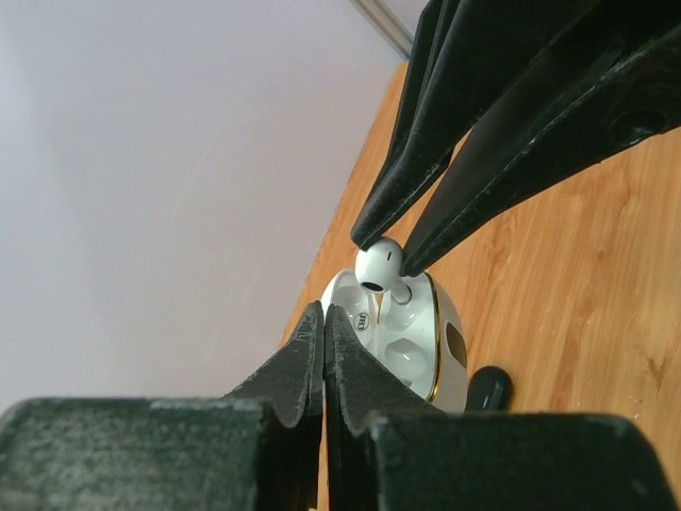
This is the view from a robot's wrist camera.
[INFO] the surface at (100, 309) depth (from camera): 566 mm
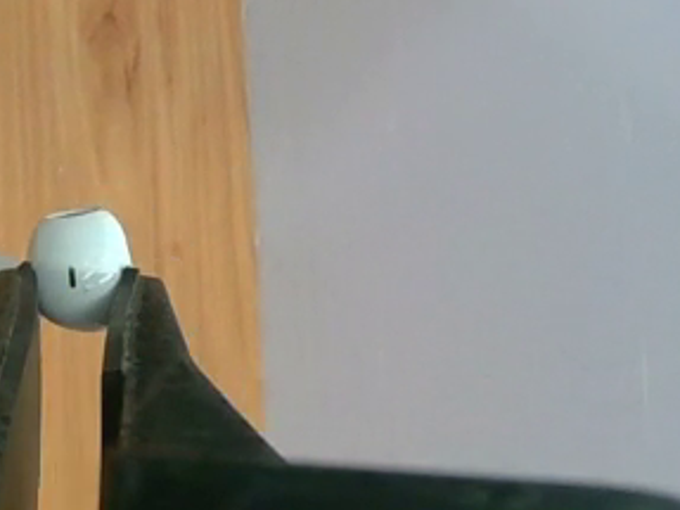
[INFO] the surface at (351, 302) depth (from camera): 678 mm
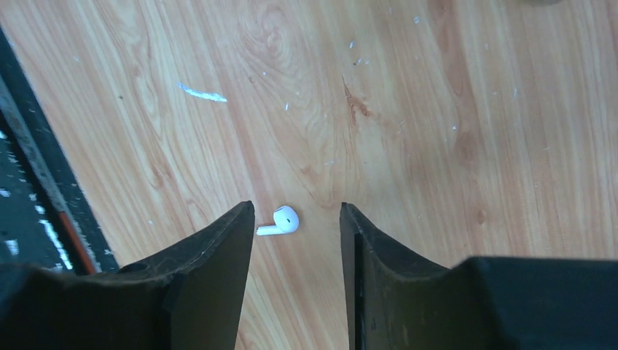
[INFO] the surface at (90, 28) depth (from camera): 199 mm
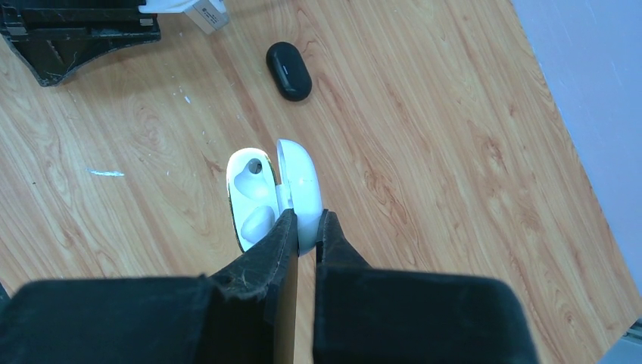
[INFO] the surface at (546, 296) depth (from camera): 466 mm
